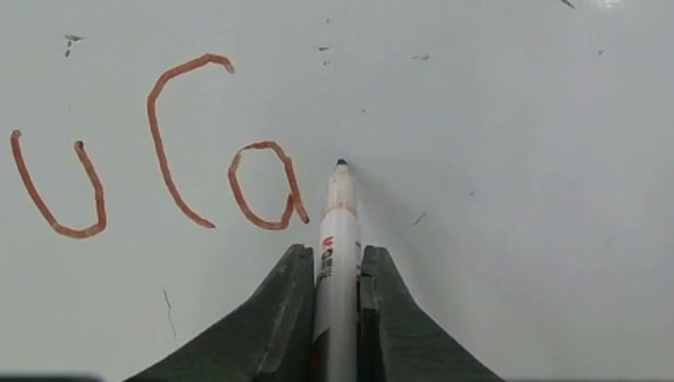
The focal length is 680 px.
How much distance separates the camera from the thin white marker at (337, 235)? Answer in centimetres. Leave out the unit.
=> 15.1
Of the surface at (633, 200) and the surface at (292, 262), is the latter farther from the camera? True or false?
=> False
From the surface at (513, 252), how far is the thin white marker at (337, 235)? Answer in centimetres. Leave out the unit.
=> 7.1
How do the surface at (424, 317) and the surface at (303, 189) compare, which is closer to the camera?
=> surface at (424, 317)
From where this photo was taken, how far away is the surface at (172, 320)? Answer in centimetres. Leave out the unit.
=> 22.5
